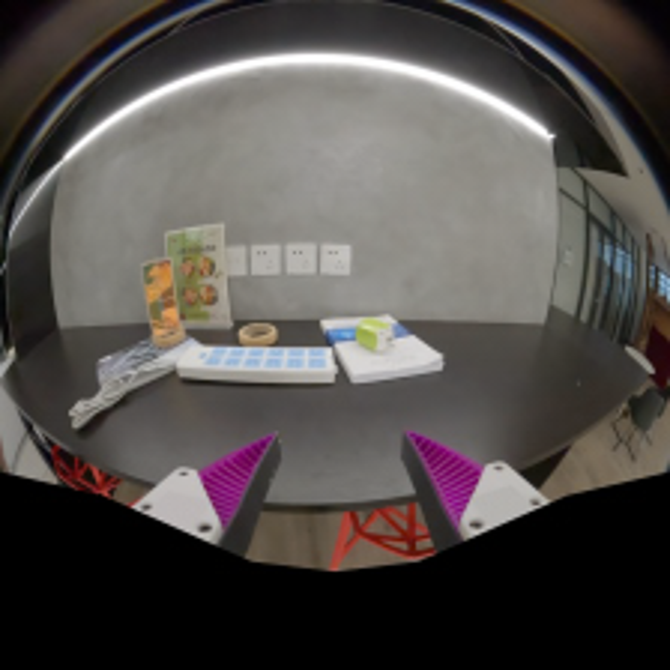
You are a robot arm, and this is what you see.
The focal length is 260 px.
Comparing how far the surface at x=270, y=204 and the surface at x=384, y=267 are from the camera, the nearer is the surface at x=270, y=204.
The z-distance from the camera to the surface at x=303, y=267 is 741 mm.
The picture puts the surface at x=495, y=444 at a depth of 330 mm.
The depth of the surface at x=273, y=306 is 781 mm.
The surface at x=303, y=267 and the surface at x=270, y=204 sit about 211 mm from each other.
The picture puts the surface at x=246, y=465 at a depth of 117 mm.
